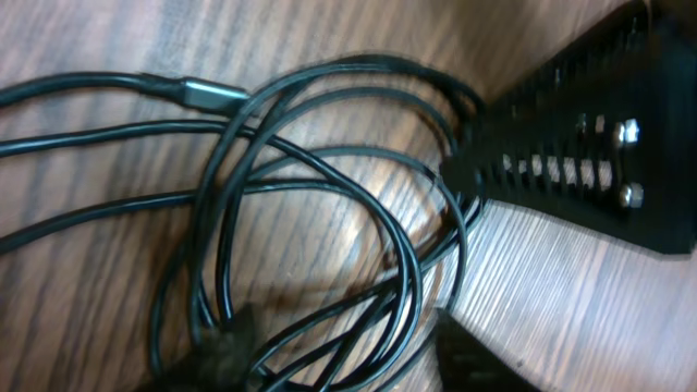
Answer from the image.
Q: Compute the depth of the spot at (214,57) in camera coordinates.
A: 13.3 cm
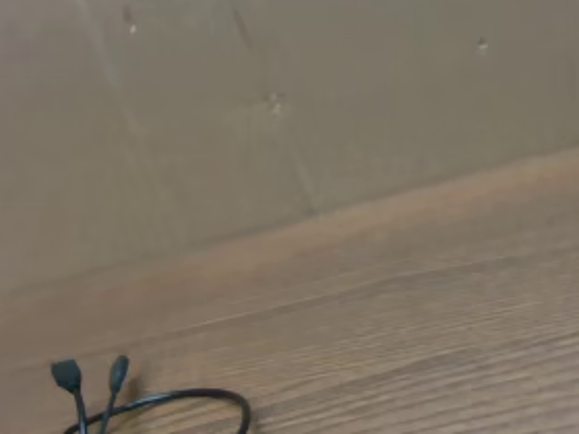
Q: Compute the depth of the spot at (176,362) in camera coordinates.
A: 51.0 cm
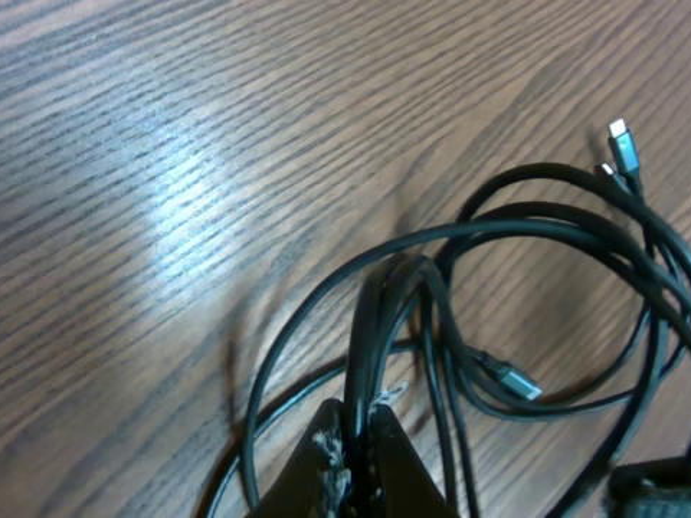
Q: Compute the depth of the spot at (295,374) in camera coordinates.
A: 17.8 cm
